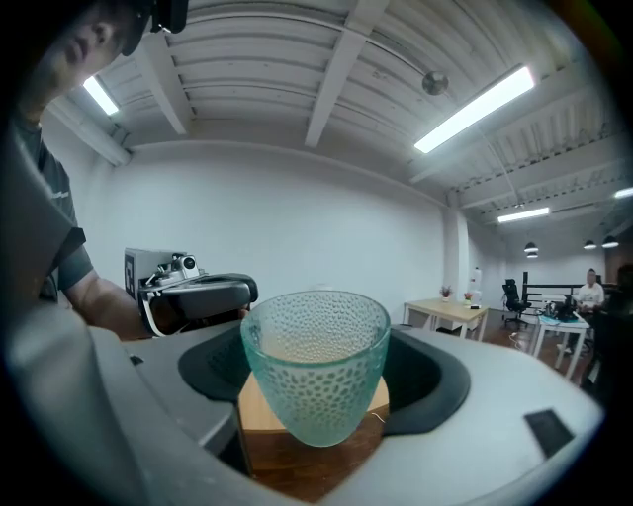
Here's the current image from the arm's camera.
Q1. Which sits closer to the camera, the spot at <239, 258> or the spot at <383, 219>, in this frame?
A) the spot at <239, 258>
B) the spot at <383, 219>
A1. A) the spot at <239, 258>

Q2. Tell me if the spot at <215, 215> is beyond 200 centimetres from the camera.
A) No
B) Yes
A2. A) No

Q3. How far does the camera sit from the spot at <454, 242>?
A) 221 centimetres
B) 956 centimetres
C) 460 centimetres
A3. A) 221 centimetres

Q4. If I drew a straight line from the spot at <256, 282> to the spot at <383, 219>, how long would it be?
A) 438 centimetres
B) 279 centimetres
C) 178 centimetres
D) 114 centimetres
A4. C) 178 centimetres

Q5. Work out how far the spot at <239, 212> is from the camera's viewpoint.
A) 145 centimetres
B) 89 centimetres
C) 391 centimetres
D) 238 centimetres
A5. A) 145 centimetres

